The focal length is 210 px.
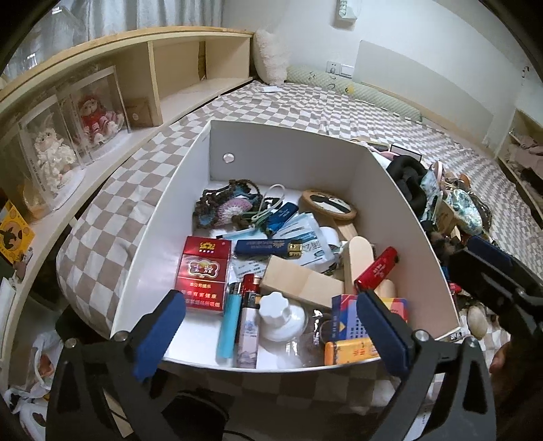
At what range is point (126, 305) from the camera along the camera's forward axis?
9.8 cm

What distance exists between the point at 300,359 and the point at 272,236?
16.0cm

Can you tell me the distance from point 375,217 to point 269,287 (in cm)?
18.9

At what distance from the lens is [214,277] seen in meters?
0.213

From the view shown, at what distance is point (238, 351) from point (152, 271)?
0.106 meters

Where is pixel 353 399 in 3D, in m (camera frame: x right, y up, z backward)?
(0.095, -0.190, -0.168)

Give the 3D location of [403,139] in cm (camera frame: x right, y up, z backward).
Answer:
(55.0, 38.6, -66.6)

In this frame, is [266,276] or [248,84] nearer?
[266,276]

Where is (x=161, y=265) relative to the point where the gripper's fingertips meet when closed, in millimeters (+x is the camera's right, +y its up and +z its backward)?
(-92, 7, -30)

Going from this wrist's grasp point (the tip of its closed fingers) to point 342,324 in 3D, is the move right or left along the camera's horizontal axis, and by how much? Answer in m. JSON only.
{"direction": "right", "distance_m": 0.062}

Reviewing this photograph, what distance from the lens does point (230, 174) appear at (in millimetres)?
346

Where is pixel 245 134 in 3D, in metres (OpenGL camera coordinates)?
(-0.036, 0.151, -0.293)

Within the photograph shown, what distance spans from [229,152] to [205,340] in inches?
10.75

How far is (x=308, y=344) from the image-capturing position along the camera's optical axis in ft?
0.624

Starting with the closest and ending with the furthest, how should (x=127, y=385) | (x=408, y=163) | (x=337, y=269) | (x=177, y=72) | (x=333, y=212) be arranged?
1. (x=127, y=385)
2. (x=337, y=269)
3. (x=333, y=212)
4. (x=408, y=163)
5. (x=177, y=72)

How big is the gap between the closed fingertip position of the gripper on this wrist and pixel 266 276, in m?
0.072

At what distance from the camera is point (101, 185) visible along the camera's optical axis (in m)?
0.322

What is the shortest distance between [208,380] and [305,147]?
0.345 metres

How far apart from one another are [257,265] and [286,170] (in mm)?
178

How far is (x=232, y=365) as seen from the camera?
0.177 metres

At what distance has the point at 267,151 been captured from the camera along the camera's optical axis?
0.315 metres

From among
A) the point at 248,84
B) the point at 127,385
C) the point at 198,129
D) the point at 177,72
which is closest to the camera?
the point at 127,385

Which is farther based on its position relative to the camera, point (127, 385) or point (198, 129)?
point (198, 129)

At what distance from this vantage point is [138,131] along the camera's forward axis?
16.81 inches

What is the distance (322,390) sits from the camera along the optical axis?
17.5 centimetres

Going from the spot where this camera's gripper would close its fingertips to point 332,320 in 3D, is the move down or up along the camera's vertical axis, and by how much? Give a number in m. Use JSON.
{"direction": "down", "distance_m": 0.045}
